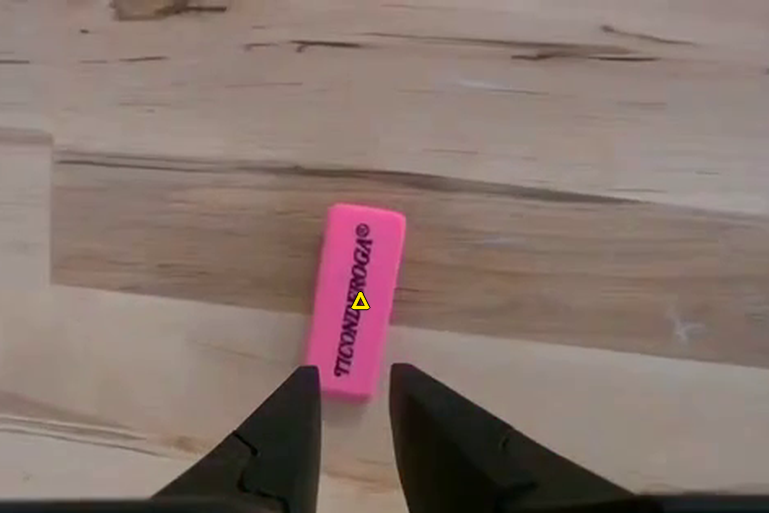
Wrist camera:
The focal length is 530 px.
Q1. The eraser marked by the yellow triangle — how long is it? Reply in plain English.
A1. Around 54 mm, longest side.

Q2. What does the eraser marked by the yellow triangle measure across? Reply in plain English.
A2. Something like 22 mm.

